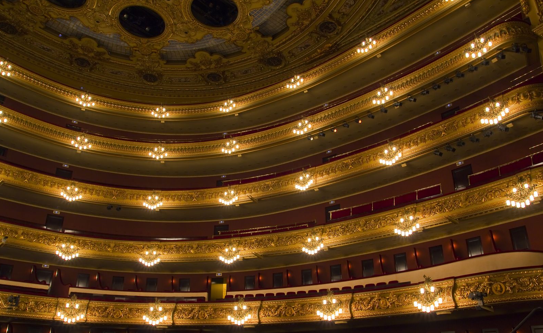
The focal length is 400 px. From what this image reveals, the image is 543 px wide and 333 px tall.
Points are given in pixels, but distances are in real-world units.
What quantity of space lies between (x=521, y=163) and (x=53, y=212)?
64.1 ft

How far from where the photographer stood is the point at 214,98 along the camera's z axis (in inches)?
950

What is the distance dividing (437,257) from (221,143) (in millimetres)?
11500

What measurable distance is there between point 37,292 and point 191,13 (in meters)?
14.2

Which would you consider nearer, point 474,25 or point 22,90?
point 474,25

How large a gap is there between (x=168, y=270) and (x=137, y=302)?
11.4 ft

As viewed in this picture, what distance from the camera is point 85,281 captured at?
18100 millimetres

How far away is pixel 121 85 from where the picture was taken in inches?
940

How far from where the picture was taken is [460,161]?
14584 millimetres

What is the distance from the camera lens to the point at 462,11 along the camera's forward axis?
15.0 metres

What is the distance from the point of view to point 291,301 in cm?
1385

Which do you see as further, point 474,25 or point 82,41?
point 82,41

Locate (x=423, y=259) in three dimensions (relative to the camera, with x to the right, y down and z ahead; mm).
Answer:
(5387, 3315, 14097)

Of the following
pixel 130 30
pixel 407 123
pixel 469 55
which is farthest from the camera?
pixel 130 30

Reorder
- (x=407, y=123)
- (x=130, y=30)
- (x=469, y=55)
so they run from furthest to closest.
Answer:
(x=130, y=30), (x=407, y=123), (x=469, y=55)

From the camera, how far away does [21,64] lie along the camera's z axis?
21.2 meters

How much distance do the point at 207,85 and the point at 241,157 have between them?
636cm

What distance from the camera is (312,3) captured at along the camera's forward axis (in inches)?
741

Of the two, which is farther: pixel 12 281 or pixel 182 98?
pixel 182 98

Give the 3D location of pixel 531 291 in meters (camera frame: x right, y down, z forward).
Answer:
(6.16, 2.97, 9.42)

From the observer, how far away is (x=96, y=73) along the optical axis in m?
23.2

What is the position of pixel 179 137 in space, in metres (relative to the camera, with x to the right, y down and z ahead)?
(-5.43, -1.72, 23.42)

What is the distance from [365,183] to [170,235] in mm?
10305
